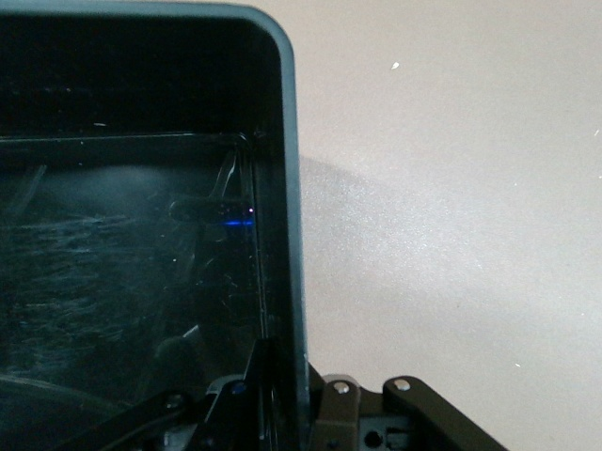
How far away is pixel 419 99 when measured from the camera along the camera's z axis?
0.208 metres

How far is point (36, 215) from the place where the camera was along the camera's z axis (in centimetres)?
18.4

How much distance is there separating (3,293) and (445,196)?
24.2 centimetres

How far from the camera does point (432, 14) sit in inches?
8.12

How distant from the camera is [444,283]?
0.215 meters

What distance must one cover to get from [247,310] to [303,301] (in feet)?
0.357

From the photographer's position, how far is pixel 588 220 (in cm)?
22.8

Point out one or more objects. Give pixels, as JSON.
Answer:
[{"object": "wall", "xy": [283, 283]}]

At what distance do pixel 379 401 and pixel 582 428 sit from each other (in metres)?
0.217

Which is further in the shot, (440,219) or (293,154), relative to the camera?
(440,219)

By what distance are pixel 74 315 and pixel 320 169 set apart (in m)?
0.151

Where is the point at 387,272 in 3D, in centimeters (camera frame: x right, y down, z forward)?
(4.8, 2.6, 20.9)

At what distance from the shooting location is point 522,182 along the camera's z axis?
220 mm

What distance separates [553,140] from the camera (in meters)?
0.222

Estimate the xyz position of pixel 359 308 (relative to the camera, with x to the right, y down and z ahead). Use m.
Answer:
(0.032, 0.047, 0.207)

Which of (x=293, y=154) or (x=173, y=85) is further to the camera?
(x=173, y=85)

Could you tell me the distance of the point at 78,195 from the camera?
0.186 m

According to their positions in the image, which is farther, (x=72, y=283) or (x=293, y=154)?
(x=72, y=283)
